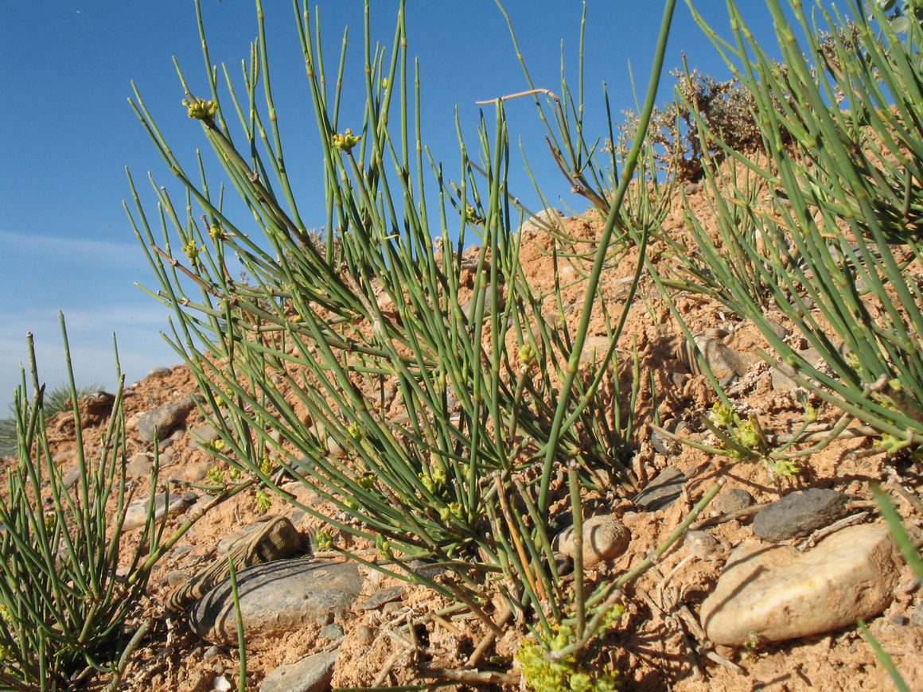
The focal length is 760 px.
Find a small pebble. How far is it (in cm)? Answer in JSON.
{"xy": [597, 540], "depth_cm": 39.3}
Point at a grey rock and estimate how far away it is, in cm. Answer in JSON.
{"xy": [801, 587], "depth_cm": 31.3}
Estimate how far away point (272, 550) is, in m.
0.538
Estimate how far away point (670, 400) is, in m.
0.511
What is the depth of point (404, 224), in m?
0.384
